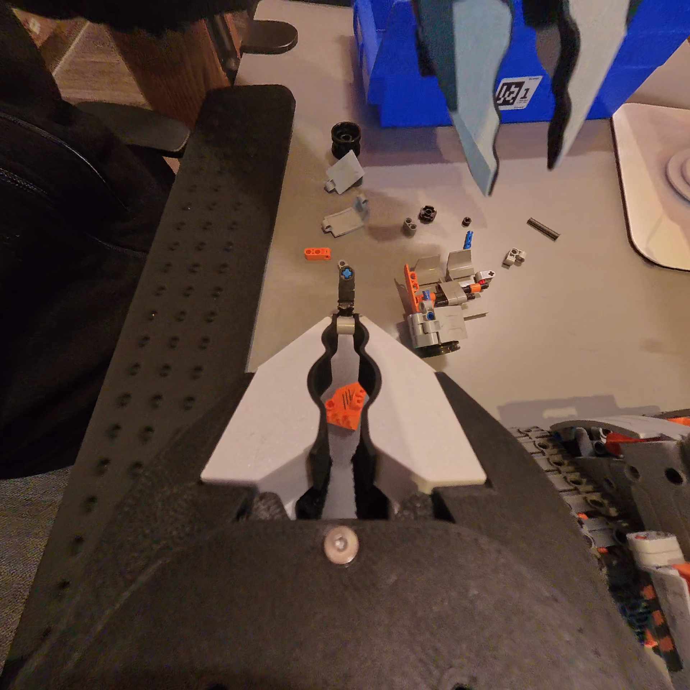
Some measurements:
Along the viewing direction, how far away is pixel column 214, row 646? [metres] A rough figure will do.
0.04
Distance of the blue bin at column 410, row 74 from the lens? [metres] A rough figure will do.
0.27
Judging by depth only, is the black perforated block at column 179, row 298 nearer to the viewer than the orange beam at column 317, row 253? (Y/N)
Y
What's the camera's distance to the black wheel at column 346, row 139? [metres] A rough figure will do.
0.30
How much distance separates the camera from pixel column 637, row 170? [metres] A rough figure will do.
0.30
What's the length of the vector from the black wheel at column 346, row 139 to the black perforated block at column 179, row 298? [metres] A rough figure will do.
0.23
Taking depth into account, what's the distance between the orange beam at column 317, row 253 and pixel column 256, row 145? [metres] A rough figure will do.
0.13
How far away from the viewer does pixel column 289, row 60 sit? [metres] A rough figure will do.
0.36
